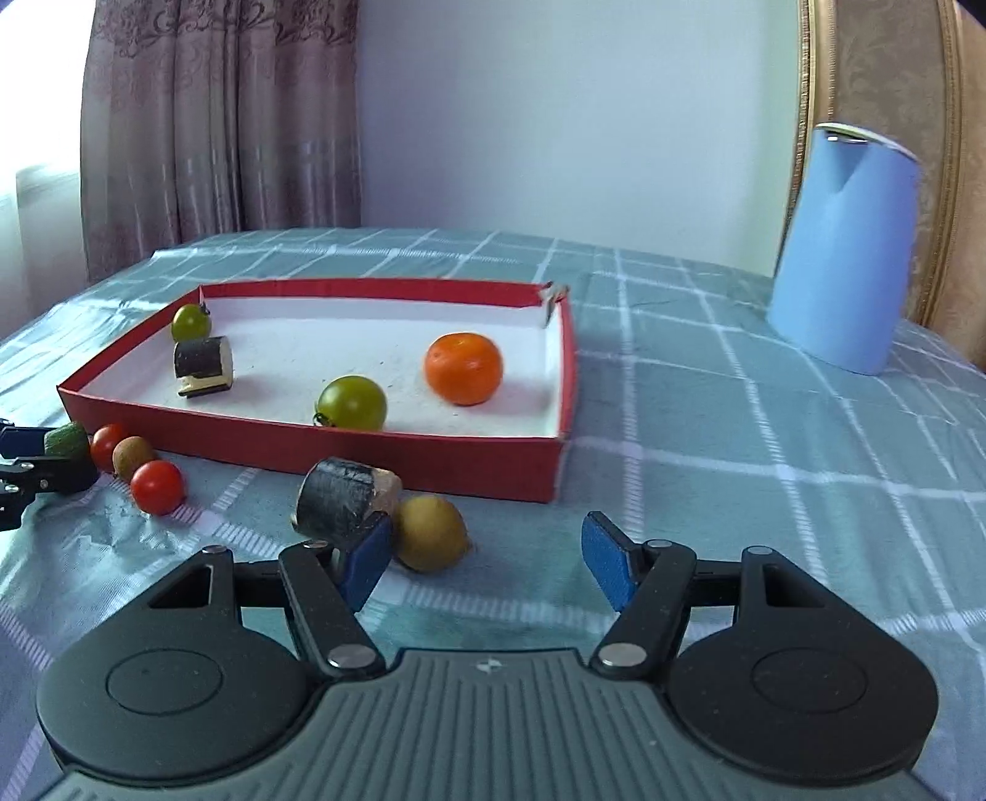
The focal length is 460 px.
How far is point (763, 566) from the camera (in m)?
0.076
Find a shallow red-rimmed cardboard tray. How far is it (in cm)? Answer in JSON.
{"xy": [515, 468], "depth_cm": 18.7}
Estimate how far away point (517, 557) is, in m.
0.173
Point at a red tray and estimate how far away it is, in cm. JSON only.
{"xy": [296, 334], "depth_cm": 33.2}
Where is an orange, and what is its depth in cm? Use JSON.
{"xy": [463, 365], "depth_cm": 24.5}
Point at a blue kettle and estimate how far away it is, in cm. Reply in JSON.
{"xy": [840, 284], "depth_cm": 32.2}
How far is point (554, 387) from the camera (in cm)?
25.9
